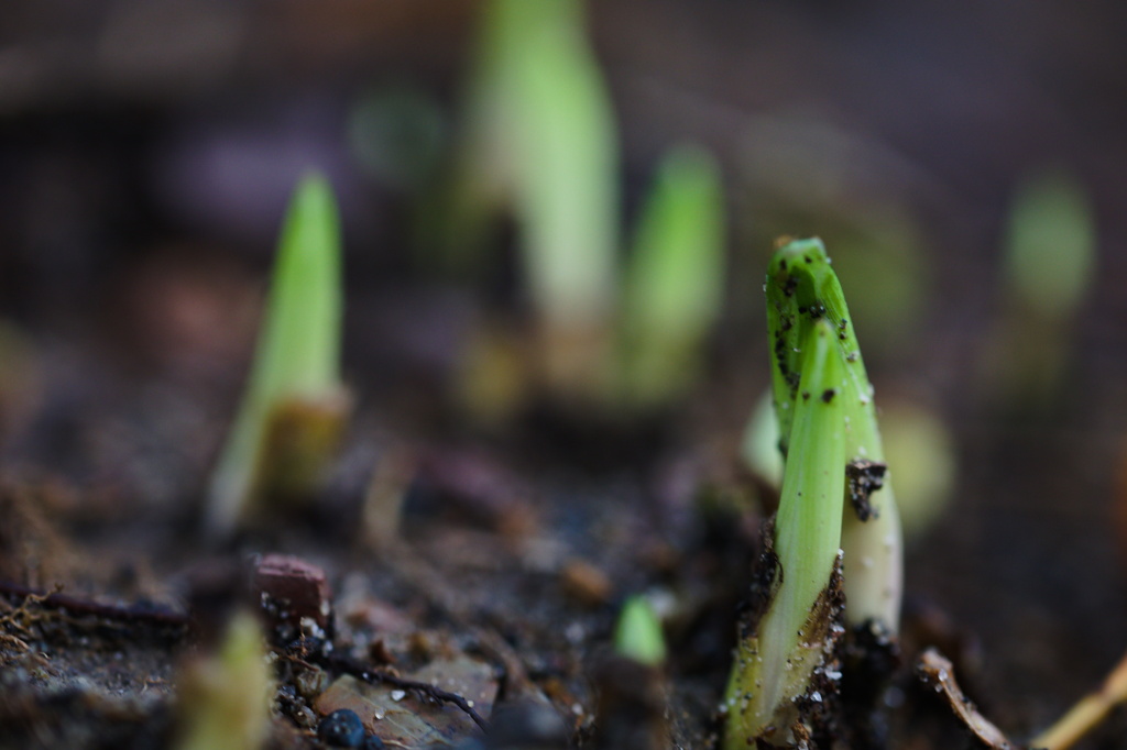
Input: depth from camera for the thin twig at [400, 684]
Answer in inches. Use a full sentence.
Output: The depth of the thin twig at [400, 684] is 4.6 inches.
Input: From the camera, how far is the reddish brown stone at [293, 591], in inches? Use a full sentence.
Output: From the lens, the reddish brown stone at [293, 591] is about 4.6 inches away.
Input: Determine whether the surface at [320, 340] or the light green stalk at [798, 555] is closer to the camera. Use a full sentence.
Output: Between the surface at [320, 340] and the light green stalk at [798, 555], the one closer to the camera is the light green stalk at [798, 555].
Input: How far away from the viewer does the sprout with soil particle on it at [813, 509] sit, in inches? Use a full sentence.
Output: Measured from the camera, the sprout with soil particle on it at [813, 509] is 4.2 inches away.
Input: What depth would a depth sensor at the camera report for the surface at [298, 437], in inches? Use a full sentence.
Output: The z-distance from the camera to the surface at [298, 437] is 5.5 inches.
Input: If you measured from the camera, would the surface at [299, 471] or the surface at [803, 640] be closer? Use a full sentence.
Output: Between the surface at [299, 471] and the surface at [803, 640], the one more in the foreground is the surface at [803, 640].
Input: Please compute the straight-line distance between the light green stalk at [798, 555] and the reddish brown stone at [293, 591]. Answer in inches. Use a full sentence.
Output: The direct distance between the light green stalk at [798, 555] and the reddish brown stone at [293, 591] works out to 1.7 inches.
